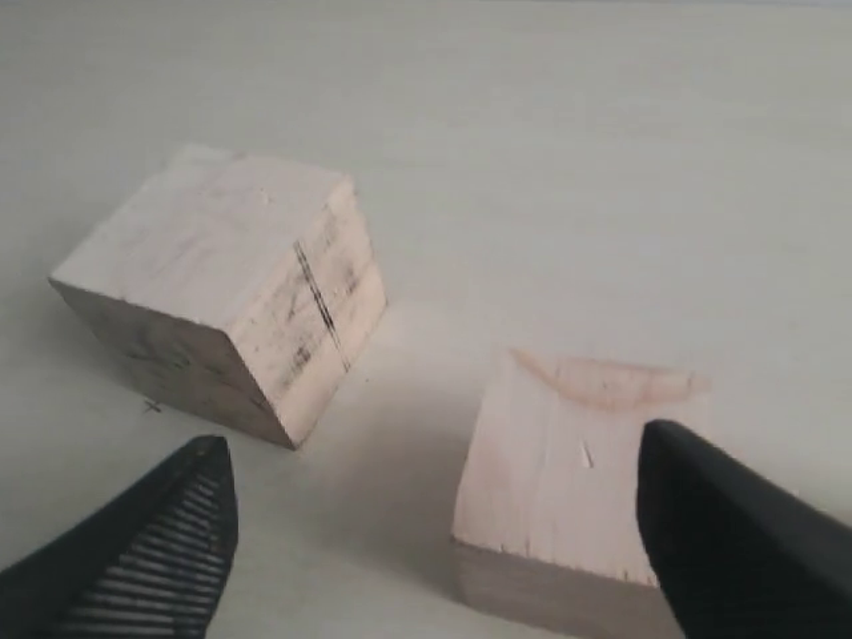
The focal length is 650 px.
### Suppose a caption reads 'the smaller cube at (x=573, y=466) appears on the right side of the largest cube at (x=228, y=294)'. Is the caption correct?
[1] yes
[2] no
1

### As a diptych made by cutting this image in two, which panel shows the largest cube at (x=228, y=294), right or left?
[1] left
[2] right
1

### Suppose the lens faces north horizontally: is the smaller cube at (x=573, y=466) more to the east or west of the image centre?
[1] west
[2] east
2

